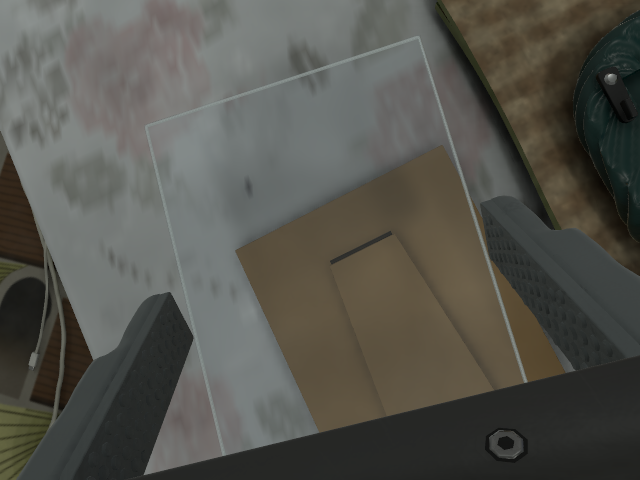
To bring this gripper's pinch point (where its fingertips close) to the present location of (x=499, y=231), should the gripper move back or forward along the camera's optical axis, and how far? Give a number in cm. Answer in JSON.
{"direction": "back", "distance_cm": 2.5}

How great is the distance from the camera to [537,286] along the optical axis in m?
0.11

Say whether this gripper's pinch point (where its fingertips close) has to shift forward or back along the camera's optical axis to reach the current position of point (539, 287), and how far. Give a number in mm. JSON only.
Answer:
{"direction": "back", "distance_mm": 43}

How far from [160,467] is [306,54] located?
0.20 meters

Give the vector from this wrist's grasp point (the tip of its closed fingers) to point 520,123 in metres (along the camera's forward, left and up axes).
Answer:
(0.036, -0.078, 0.058)

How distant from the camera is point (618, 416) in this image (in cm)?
5.3

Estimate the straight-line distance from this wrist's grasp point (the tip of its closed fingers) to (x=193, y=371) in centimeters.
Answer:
9.8

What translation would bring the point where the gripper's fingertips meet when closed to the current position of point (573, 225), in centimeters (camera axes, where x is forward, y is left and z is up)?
(3.0, -9.6, 1.7)

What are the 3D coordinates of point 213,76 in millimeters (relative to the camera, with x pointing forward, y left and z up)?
(222, 50, 77)

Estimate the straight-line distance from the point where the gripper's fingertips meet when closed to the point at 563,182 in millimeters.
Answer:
104

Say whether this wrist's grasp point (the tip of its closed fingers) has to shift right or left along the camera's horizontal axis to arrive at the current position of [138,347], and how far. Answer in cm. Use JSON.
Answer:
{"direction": "left", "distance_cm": 5.2}

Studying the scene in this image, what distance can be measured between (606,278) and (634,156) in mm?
96

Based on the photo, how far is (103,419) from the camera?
0.10 metres

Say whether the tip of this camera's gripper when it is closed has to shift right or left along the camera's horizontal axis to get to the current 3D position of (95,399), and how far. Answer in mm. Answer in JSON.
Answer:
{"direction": "left", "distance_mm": 55}

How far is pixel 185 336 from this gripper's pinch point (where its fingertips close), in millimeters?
51

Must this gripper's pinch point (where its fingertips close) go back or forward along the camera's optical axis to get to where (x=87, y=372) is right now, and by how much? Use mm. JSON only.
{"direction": "back", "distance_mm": 30}

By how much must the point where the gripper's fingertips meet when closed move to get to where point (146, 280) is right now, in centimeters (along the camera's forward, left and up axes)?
(6.6, 8.3, -0.8)

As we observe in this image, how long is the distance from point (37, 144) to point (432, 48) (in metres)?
0.19

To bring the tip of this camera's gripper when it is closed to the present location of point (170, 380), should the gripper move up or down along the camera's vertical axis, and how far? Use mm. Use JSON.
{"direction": "down", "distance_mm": 30}

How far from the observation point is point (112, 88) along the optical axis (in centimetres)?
22.8
